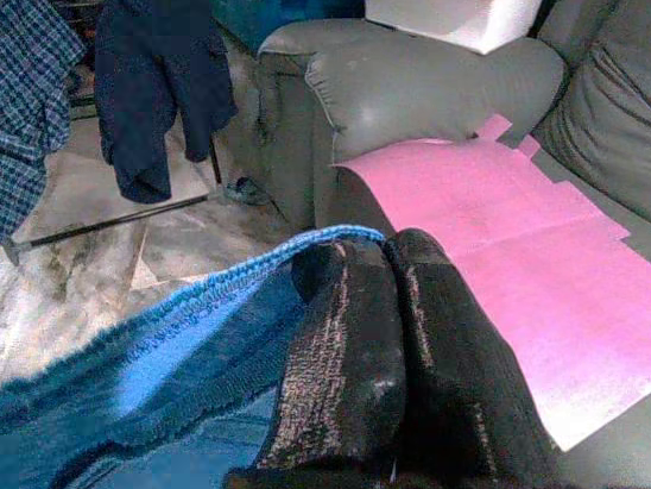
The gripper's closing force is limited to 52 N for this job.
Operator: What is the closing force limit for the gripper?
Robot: 52 N
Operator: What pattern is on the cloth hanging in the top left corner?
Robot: It has a plaid pattern of crossing lines.
Operator: Which is further off, the spot at pixel [399, 44] or the spot at pixel [416, 414]? Answer in JSON.
Robot: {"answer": "spot at pixel [399, 44]"}
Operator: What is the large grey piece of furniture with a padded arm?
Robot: It is a sofa.
Operator: Check: the pink sheet at pixel [520, 245] nearer than 30 cm to camera? Answer in JSON.
Robot: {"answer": false}
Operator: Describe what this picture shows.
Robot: A gripper with dark, worn fingers holds the edge of a blue cloth beside a grey sofa with a pink sheet on it, while clothes hang on a rack over a marble-look floor.
